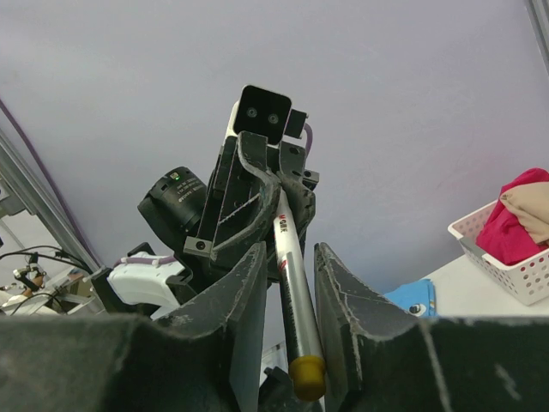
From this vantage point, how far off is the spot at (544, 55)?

Around 71.9 centimetres.

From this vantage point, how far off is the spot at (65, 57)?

Around 68.7 centimetres.

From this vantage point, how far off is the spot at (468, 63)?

Around 71.6 centimetres.

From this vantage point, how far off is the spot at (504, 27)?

Around 70.3 centimetres.

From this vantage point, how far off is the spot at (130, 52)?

Around 68.8 centimetres.

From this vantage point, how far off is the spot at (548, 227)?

Around 56.2 centimetres.

